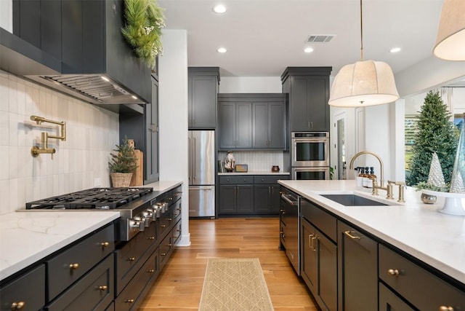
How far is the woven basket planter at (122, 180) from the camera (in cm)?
269.7
